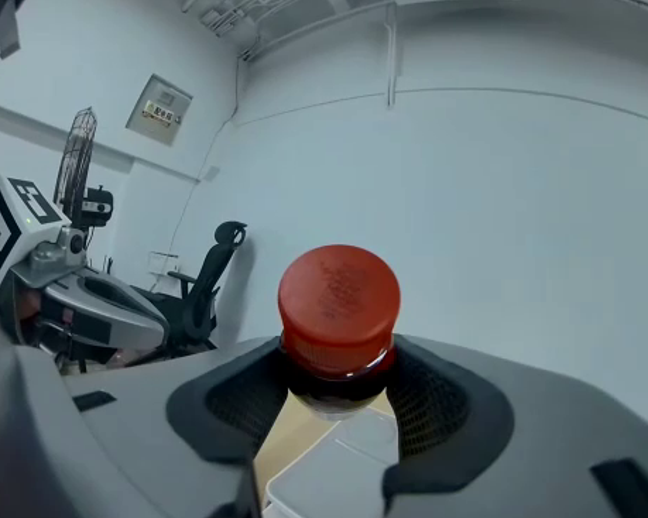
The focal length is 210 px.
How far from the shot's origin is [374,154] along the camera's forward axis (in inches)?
41.25

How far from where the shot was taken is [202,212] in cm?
196.0

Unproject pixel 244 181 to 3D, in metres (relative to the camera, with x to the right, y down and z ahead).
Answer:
(-0.665, -0.628, 1.646)

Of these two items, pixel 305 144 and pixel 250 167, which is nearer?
pixel 305 144

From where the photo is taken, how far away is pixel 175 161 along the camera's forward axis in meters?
1.662

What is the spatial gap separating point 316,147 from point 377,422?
4.568 feet

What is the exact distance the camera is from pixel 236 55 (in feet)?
5.395

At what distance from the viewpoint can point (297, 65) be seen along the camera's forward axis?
4.754ft

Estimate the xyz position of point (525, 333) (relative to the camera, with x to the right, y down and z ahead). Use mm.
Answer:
(798, 333, 638)

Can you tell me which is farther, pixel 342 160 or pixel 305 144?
pixel 305 144

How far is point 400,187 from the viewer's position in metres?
0.968

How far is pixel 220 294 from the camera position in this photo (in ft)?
5.576

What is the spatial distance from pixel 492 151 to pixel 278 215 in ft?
4.205

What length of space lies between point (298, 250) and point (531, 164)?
129.3cm

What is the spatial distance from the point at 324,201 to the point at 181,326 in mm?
1139

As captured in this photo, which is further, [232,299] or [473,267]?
[232,299]

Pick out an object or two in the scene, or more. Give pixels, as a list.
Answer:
- red cap (339, 304)

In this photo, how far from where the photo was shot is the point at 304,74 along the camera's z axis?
139.4 centimetres
